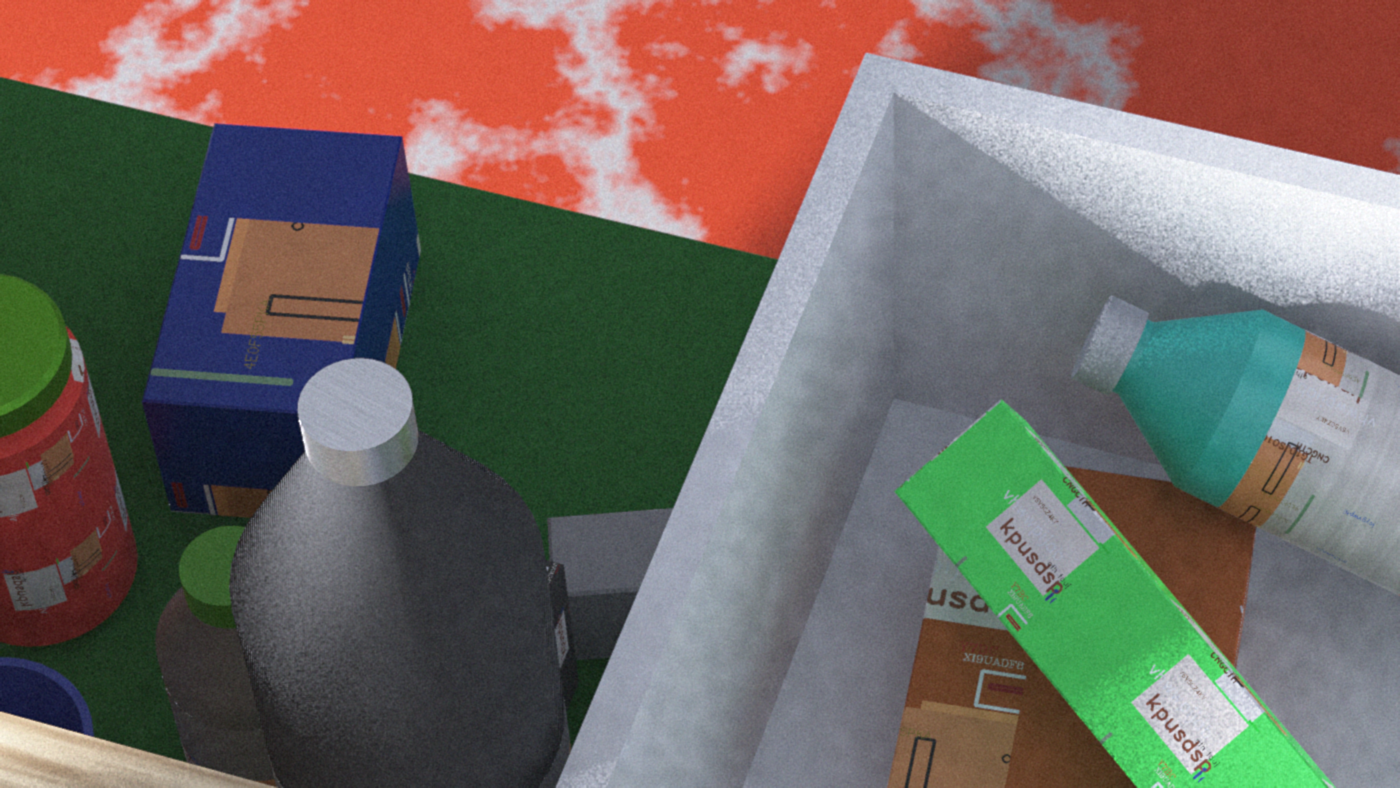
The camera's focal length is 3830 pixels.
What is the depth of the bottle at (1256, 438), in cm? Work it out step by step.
Real span ≈ 6.3 cm
Endpoints: (1222, 509), (1308, 331)
Span in the image = √((1308 − 1222)² + (509 − 331)²) = 198 px
Distance = focal length × real span ÷ span in the image = 3830 × 6.3 ÷ 198 = 121.9 cm
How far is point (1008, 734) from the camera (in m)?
1.216
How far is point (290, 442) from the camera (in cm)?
131.9
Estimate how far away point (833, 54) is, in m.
2.374
